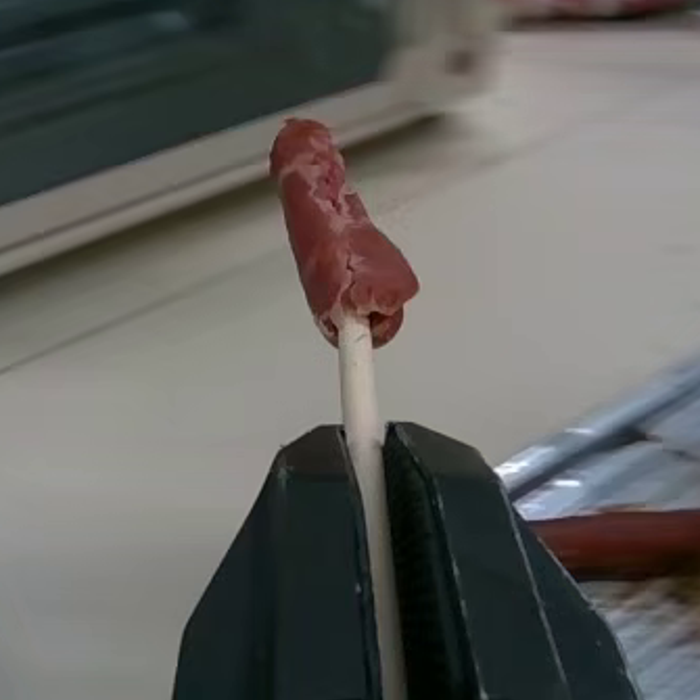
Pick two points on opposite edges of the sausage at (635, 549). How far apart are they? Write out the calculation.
Real size ≈ 2.0 cm
Opposite edges: (634, 510), (637, 577)
Size in pixels = √((637 − 634)² + (577 − 510)²) = 67 px
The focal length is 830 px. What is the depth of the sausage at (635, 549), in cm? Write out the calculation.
Distance from the camera = focal length × real size ÷ size in pixels = 830 × 2.0 ÷ 67 = 24.8 cm
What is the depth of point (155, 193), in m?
0.359
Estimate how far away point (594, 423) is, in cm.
28.4
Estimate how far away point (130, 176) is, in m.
0.349
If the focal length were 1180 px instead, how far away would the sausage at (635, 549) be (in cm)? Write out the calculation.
Distance from the camera = focal length × real size ÷ size in pixels = 1180 × 2.0 ÷ 67 = 35.2 cm
